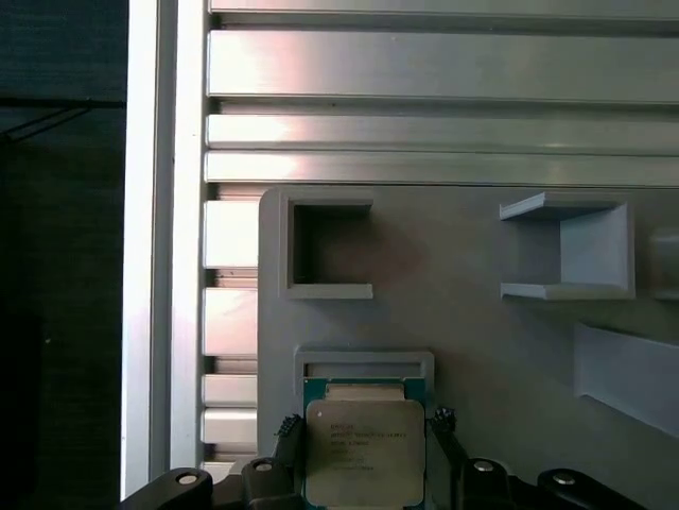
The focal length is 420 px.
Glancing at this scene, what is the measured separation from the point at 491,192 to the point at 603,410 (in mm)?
110

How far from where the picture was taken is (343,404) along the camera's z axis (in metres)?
0.154

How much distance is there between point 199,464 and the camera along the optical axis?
0.630 feet

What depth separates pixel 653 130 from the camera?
7.65 inches

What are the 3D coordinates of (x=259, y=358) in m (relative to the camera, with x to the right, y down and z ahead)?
(-0.035, 0.043, 0.185)

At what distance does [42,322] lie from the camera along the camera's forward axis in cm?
100.8

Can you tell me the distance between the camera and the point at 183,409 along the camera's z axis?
192 mm

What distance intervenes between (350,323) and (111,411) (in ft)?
3.388

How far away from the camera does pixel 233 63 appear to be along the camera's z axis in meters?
0.194

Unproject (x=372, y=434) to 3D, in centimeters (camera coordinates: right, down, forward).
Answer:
(1.3, 6.3, 15.3)

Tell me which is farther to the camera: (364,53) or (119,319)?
(119,319)

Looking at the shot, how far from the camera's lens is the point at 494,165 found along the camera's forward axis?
193 millimetres

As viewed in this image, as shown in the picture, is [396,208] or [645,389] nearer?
[645,389]

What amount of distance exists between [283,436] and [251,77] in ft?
0.508

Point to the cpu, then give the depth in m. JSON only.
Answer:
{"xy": [363, 452], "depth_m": 0.152}

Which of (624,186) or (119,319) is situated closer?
(624,186)

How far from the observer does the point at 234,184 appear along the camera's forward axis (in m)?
0.195

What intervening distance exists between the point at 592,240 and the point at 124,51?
1.193 metres
